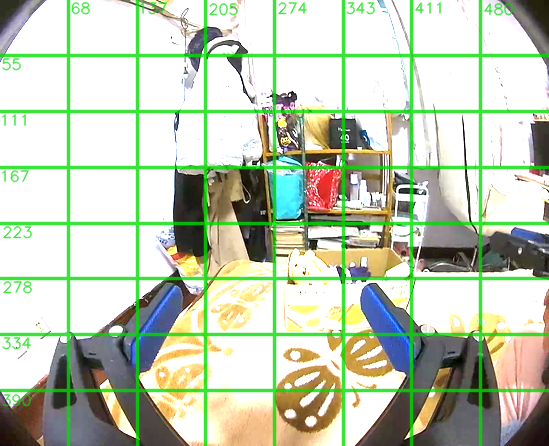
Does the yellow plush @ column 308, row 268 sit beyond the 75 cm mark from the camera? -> No.
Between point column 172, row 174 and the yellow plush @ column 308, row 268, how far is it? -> ~115.6 cm.
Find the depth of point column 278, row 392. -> ~24.8 cm.
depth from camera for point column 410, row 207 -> ~113.8 cm.
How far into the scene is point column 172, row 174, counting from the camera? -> ~121.1 cm.
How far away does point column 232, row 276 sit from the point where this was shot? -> ~61.6 cm.
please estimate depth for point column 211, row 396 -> ~23.8 cm.
